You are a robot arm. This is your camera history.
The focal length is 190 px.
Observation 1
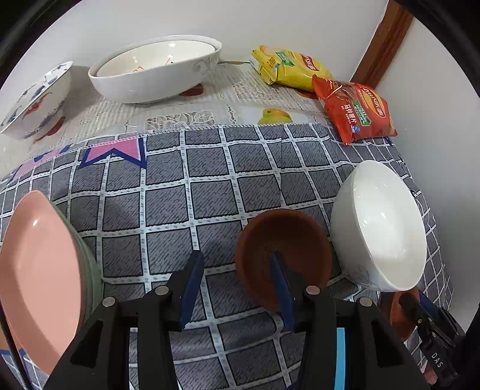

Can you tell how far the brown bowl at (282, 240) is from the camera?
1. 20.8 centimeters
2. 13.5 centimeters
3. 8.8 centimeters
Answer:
2
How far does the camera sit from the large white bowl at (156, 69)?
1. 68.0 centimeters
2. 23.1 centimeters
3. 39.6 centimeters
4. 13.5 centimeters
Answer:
4
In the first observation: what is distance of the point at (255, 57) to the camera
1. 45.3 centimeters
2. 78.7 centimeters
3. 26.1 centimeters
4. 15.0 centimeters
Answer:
3
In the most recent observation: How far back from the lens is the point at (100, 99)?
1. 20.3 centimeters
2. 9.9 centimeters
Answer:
1
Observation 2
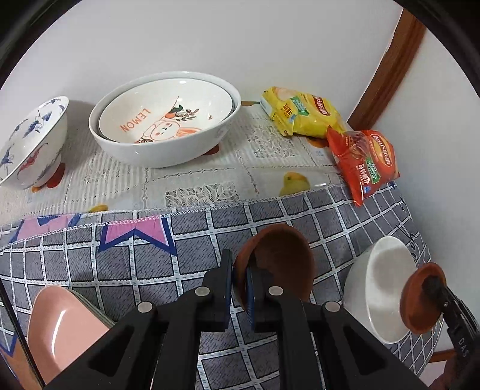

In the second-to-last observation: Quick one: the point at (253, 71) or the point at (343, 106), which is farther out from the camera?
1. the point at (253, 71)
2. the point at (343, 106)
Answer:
1
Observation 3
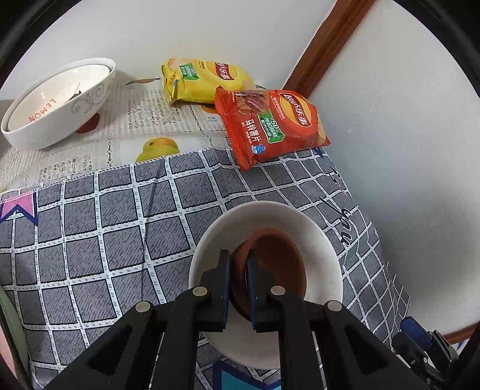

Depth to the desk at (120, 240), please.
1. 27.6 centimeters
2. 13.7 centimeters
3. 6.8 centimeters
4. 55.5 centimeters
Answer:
2
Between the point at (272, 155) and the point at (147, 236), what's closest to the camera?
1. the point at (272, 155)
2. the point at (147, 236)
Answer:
2
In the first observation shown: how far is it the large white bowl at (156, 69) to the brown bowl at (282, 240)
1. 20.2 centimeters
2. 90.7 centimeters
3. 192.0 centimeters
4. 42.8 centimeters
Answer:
1
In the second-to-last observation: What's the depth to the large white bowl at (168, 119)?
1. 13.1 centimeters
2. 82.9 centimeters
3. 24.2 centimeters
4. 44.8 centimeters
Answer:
3
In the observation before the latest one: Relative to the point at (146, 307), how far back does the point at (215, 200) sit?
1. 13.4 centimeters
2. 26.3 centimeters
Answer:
1
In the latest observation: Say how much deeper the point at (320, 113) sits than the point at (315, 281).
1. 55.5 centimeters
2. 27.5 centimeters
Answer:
2
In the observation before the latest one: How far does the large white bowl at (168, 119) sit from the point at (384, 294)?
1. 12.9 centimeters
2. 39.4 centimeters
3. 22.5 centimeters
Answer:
2
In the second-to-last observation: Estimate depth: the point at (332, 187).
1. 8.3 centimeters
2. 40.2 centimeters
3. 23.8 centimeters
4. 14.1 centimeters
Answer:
3
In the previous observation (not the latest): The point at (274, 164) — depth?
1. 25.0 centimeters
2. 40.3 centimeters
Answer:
1
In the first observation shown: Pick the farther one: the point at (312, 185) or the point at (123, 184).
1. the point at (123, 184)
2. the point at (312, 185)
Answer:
2
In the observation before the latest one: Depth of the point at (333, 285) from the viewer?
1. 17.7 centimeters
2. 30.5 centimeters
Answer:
1
